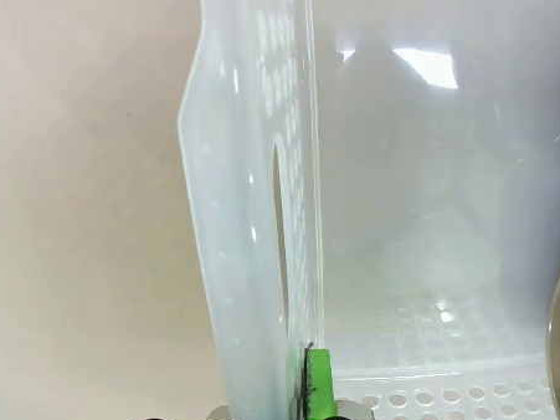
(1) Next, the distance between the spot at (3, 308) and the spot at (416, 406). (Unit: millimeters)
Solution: They're about 240 mm apart.
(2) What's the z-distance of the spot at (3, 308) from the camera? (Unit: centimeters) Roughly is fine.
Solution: Looks like 23 cm.
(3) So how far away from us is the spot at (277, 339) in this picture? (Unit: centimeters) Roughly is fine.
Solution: Looks like 9 cm.
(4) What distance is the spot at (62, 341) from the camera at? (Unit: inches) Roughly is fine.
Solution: The camera is 9 in from the spot at (62, 341).
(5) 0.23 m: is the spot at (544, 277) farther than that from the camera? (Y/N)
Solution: N
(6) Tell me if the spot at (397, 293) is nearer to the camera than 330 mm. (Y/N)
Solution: Y
